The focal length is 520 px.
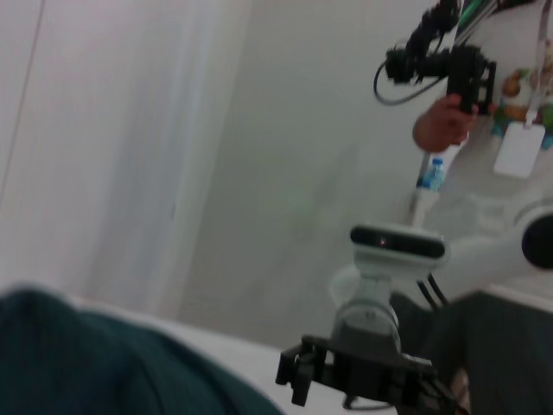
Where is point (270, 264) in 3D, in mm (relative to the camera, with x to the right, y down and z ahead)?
(-5, 186, 1795)

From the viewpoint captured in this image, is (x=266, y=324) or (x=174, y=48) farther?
(x=266, y=324)

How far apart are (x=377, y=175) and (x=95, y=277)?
42.15 inches

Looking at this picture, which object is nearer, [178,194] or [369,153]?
[178,194]

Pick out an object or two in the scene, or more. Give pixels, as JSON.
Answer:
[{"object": "bag", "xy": [96, 364]}]

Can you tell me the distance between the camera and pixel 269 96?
1.78 meters

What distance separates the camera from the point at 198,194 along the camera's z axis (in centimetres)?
164.4

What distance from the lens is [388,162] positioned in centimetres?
179.4

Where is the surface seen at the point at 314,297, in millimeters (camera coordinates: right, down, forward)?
(149, 302, 1802)

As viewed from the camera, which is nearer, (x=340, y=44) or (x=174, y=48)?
(x=174, y=48)

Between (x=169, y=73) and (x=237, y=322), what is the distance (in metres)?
0.96

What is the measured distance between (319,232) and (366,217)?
171 mm

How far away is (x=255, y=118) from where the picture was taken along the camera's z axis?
1.78m

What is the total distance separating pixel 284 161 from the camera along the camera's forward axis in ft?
5.86

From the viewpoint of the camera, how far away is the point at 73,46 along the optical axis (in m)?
0.74

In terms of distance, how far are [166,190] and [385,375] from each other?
0.98 m

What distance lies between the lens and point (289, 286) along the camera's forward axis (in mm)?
1799

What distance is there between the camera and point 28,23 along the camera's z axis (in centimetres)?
63.5
